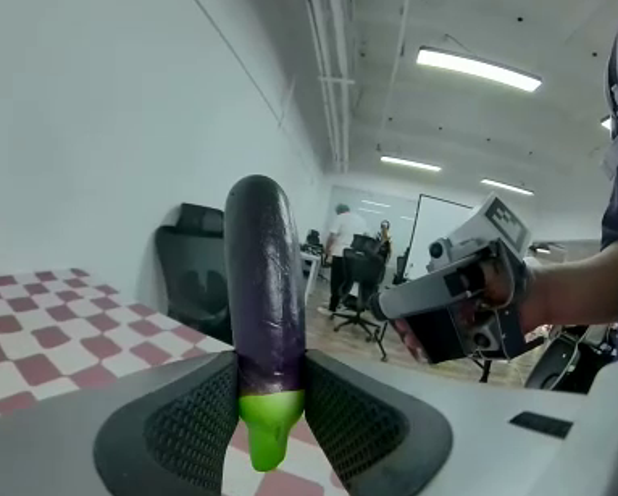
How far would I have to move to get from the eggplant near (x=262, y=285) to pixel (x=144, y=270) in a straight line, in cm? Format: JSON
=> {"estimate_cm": 122.6}
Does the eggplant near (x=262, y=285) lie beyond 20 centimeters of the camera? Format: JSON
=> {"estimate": false}
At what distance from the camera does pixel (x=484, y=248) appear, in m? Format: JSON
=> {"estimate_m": 0.197}
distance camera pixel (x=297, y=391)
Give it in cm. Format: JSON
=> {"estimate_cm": 9.1}
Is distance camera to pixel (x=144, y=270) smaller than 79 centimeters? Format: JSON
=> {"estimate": false}
